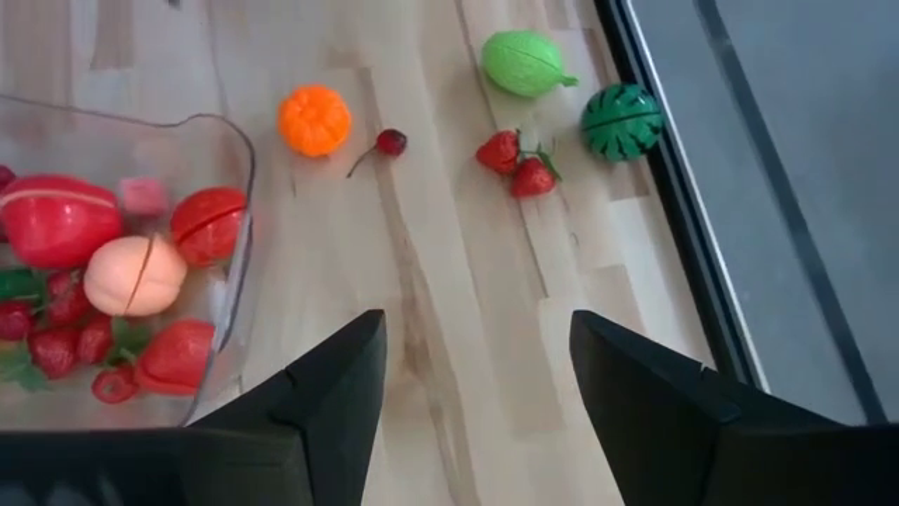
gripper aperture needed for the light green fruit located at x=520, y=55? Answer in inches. 2.5 in.
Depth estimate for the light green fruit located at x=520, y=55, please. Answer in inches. 14.2 in.
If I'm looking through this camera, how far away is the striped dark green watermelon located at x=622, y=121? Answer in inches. 13.8 in.
